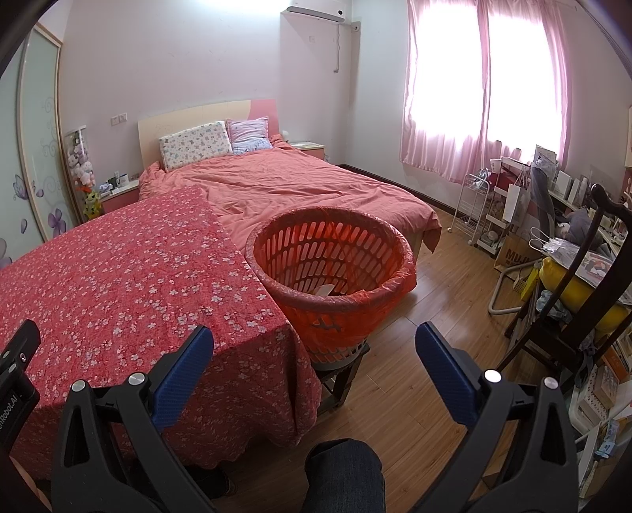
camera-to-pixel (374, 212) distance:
1.04m.
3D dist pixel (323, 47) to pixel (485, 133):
2.14m.
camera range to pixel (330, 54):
2.28m.
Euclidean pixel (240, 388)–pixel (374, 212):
0.93m.
